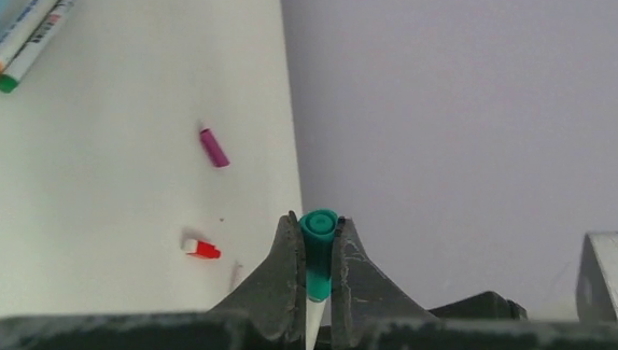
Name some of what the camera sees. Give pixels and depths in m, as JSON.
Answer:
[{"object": "teal pen cap", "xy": [319, 250], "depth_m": 0.116}]

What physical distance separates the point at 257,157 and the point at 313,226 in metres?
0.393

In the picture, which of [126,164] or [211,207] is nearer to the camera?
[126,164]

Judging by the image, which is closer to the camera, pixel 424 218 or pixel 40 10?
pixel 40 10

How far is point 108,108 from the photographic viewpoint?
0.352m

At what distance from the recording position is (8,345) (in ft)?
0.113

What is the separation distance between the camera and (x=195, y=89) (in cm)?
44.1

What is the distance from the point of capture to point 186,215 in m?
0.413

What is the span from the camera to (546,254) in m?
0.538

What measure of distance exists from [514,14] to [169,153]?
17.54 inches

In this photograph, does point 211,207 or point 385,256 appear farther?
point 385,256

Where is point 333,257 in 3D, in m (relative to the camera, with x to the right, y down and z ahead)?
(0.006, 0.019, 0.109)

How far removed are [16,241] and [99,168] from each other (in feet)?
0.251

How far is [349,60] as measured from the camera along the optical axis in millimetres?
660

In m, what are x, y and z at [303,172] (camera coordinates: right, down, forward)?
(-0.008, -0.003, 0.685)

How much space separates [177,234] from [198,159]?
0.242 feet

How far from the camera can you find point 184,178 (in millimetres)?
416

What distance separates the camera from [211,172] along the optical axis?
0.448 m
